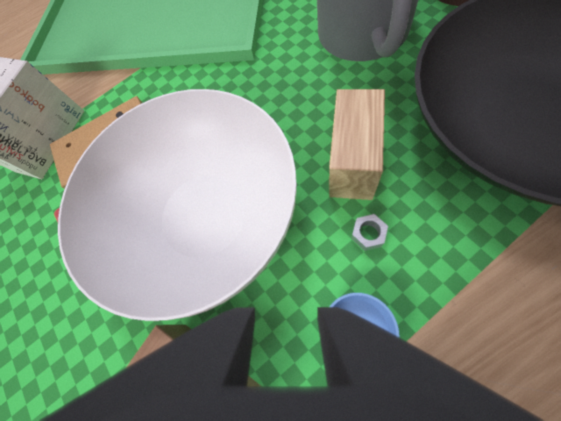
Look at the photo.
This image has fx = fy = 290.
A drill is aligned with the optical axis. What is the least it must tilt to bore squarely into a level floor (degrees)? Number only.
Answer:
23
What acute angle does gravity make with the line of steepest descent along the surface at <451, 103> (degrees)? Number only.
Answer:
63
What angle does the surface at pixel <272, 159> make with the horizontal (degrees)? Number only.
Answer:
48
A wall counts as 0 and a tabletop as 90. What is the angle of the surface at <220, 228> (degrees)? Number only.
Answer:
90
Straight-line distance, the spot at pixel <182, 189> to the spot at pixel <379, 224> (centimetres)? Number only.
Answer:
14.2
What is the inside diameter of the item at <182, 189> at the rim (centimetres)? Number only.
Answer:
14.1
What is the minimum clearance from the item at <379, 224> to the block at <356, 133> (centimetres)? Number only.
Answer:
1.4
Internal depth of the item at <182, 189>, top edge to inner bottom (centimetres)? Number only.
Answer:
4.5
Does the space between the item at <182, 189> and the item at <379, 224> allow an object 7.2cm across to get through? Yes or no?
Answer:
No.
